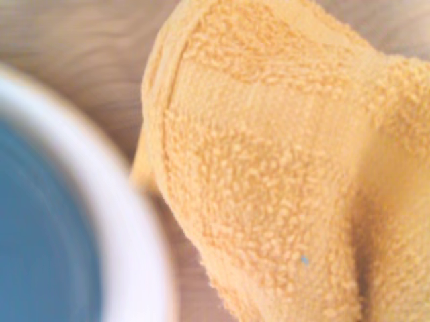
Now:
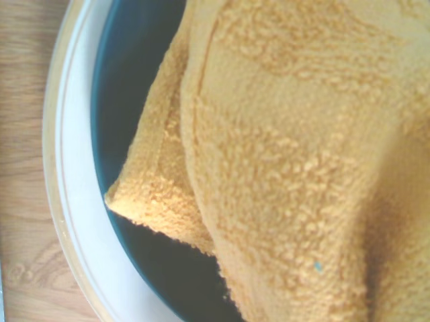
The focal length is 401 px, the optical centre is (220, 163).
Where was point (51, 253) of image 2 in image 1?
out of view
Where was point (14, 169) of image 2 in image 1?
out of view
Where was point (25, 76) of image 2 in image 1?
out of view
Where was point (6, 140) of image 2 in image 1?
out of view
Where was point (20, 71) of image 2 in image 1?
out of view
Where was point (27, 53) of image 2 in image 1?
out of view
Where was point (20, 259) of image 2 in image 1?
out of view
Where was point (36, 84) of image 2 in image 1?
out of view
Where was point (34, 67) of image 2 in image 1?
out of view
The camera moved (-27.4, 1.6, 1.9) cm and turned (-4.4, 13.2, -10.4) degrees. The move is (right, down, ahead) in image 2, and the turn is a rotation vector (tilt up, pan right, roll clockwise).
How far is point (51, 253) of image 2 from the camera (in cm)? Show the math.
In image 1: out of view, so can't triangulate
Depth by eye ≈ 18.0 cm
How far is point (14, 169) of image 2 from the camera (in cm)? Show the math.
In image 1: out of view, so can't triangulate
Depth by eye ≈ 16.9 cm
